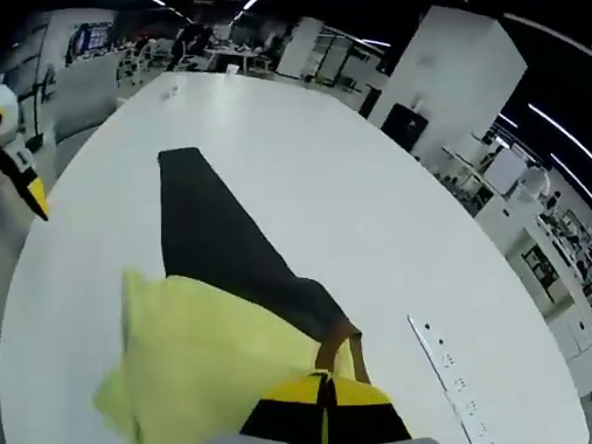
point <471, 230> depth (mm): 638
point <252, 74> distance from viewpoint (mm): 4584
point <153, 425> camera distance (mm): 115
point <329, 82> camera distance (mm): 5471
point <410, 90> camera distance (mm): 2289
